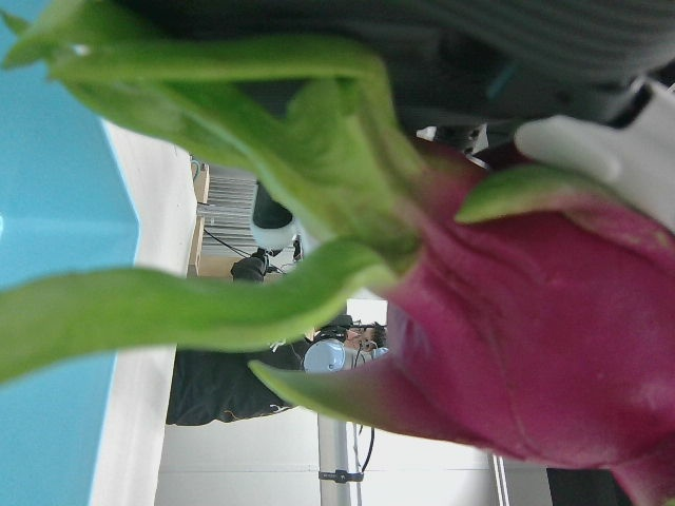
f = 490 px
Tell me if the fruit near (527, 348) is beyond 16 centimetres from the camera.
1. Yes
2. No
2

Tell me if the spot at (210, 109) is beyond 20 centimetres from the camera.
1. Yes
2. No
2

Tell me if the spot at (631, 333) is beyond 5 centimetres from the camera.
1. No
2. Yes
2

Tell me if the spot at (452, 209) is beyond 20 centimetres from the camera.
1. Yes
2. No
2

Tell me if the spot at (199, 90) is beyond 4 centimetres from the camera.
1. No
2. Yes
2

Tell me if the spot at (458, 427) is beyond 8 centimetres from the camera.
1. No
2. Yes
2

